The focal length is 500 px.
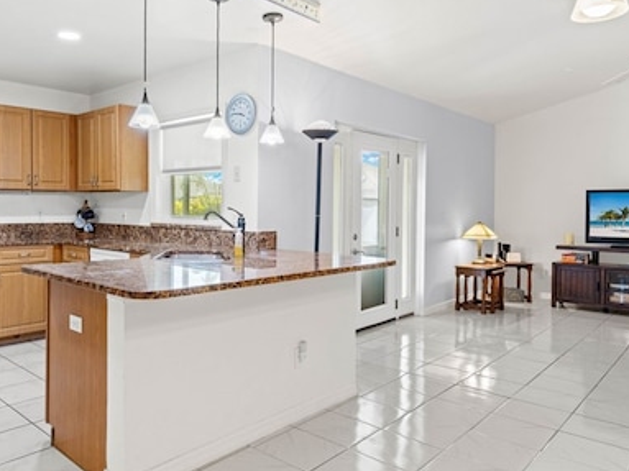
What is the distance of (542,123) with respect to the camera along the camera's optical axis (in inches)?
308

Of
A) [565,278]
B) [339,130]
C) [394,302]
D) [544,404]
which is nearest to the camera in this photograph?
[544,404]

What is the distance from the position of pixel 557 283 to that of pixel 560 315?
63cm

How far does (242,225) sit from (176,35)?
1.61 meters

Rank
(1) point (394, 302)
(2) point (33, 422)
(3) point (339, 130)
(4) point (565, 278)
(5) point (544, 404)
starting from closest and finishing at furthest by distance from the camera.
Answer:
(2) point (33, 422), (5) point (544, 404), (3) point (339, 130), (1) point (394, 302), (4) point (565, 278)

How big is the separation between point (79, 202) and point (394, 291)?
149 inches

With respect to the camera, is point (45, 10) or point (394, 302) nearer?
point (45, 10)

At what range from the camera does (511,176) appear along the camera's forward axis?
318 inches

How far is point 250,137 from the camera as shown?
3.98m

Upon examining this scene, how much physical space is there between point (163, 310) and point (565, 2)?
392cm

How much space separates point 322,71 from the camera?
4.55 metres

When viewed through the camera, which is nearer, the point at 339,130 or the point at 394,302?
the point at 339,130

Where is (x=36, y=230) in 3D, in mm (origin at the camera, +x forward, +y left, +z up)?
(4986, 3004, 50)

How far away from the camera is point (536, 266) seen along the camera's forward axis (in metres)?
7.97

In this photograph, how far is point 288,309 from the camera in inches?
116

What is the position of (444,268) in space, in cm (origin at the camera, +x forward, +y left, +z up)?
(685, -162, -42)

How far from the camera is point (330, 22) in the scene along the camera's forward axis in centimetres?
377

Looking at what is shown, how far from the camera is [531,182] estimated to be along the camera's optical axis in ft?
26.0

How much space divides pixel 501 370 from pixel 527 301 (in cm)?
355

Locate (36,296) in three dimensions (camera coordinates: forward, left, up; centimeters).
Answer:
(440, 264, -58)

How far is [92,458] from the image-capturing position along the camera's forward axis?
89.0 inches

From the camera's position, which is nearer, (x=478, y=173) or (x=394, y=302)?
(x=394, y=302)

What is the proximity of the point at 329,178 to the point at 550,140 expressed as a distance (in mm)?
4481
